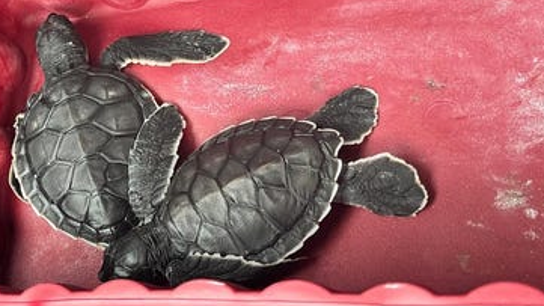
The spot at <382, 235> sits 375 millimeters from the camera.
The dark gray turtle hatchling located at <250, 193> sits 369 millimeters from the camera.
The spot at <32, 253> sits 412 millimeters from the camera.
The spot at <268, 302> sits 327 millimeters from the camera.
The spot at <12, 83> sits 428 millimeters from the camera.
